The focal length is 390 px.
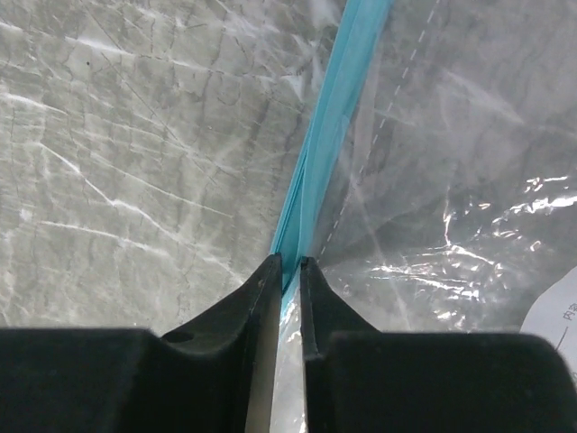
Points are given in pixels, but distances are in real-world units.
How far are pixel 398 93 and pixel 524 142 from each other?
0.150 feet

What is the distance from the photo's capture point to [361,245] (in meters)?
0.147

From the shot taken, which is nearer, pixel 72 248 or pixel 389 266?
pixel 389 266

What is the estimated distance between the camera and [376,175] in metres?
0.140

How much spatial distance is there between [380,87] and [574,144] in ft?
0.222

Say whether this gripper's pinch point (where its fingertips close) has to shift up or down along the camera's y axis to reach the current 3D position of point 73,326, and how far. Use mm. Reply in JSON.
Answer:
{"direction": "down", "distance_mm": 31}

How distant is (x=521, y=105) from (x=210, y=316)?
118 mm

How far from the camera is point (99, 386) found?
0.101 ft

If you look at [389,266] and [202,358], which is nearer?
[202,358]

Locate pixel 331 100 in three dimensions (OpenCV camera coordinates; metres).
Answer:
(0.015, -0.040, 0.135)

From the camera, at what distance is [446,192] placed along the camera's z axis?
137 millimetres

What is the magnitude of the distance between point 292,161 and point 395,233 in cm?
4.6

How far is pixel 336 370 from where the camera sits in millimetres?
31

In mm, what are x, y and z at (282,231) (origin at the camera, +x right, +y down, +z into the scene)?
(-2, 6, 150)

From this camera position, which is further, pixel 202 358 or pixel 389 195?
pixel 389 195

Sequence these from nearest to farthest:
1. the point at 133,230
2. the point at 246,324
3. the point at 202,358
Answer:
1. the point at 202,358
2. the point at 246,324
3. the point at 133,230

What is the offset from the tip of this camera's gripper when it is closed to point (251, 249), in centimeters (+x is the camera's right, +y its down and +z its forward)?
(-1.5, -0.5, 0.6)

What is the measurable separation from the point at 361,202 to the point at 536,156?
6.2cm

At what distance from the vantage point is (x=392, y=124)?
13.4cm

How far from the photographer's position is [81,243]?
0.167 meters

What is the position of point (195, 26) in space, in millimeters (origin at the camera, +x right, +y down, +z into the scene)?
(-33, -66, 137)

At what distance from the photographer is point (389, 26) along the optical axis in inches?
4.99

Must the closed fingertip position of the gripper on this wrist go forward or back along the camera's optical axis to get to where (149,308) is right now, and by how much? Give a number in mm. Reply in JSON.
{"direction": "forward", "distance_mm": 20}

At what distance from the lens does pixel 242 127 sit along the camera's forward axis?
0.144m

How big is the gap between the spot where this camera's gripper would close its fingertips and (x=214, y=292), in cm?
3.7

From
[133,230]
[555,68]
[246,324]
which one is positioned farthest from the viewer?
[133,230]
